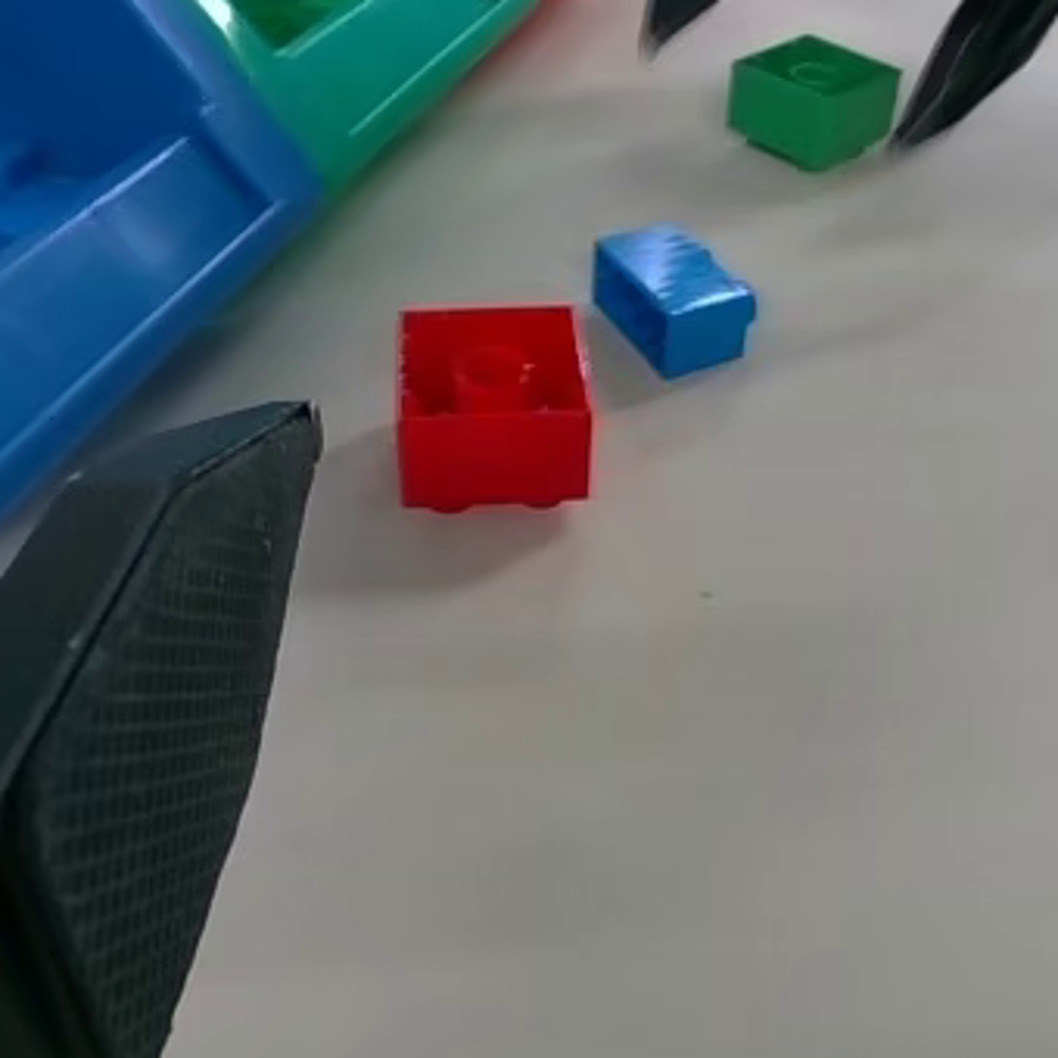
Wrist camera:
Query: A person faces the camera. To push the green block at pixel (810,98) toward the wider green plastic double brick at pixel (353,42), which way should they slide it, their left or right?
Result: right
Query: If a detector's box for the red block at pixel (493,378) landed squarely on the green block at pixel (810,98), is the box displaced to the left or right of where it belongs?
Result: right
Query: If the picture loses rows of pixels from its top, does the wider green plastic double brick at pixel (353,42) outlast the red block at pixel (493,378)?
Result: no
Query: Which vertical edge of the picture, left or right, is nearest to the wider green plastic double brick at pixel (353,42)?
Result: left
